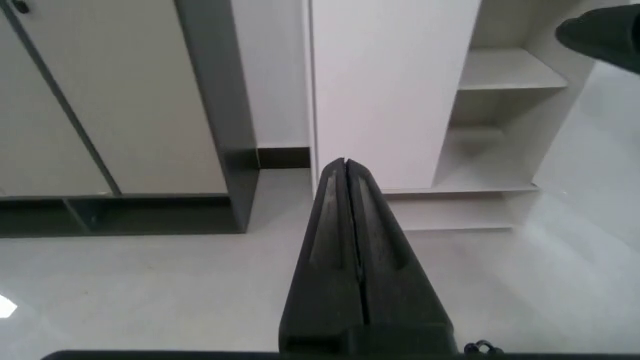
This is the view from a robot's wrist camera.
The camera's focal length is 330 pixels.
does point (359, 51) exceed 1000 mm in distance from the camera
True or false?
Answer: false
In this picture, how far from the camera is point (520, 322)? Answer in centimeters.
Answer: roughly 59 cm
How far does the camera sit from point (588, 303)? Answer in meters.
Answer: roughly 0.61 m
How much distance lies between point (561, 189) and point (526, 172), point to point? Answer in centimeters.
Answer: roughly 8 cm
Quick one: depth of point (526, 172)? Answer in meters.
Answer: roughly 0.67 m
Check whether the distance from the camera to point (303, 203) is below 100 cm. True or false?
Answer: true
